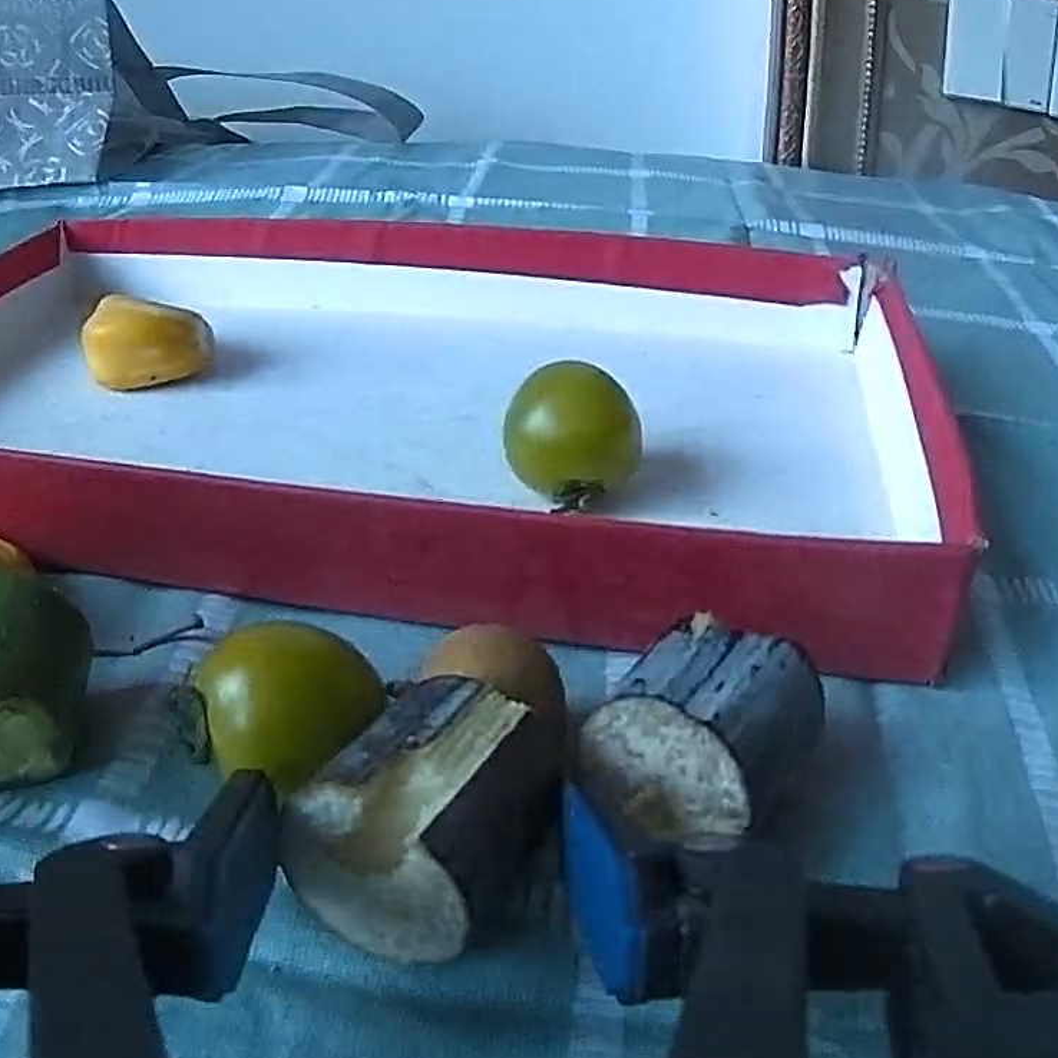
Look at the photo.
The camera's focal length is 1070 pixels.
Measured across, the green tomato at column 569, row 427 comes to 34 mm.
The Euclidean distance from the green tomato at column 569, row 427 to the tray at column 800, row 499 measures 69 mm.
From where the picture was taken, the green tomato at column 569, row 427 is about 258 mm away.
